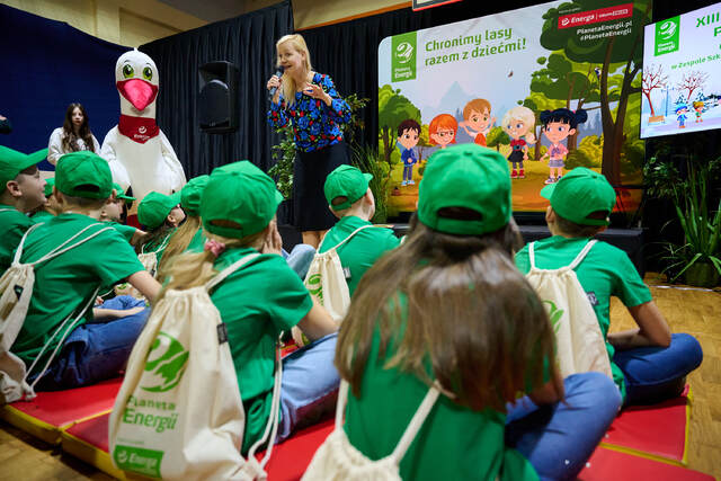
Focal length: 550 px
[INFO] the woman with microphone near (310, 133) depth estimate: 10.7 ft.
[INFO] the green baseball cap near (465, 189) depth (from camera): 3.4 ft.
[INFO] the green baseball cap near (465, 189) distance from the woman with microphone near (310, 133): 7.7 ft.
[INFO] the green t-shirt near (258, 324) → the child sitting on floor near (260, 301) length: 0.2 ft.
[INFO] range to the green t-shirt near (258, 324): 4.4 ft.
